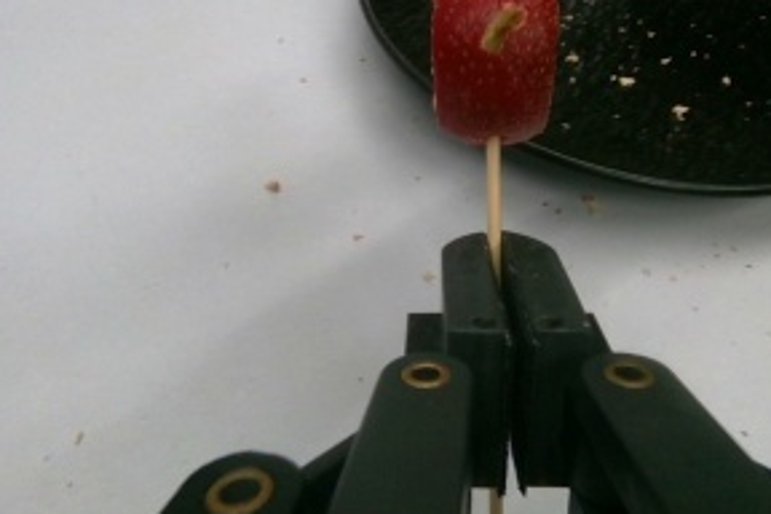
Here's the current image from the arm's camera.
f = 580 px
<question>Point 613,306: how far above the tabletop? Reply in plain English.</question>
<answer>Its height is 0.0 inches.</answer>
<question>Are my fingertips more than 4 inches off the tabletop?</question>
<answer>no</answer>
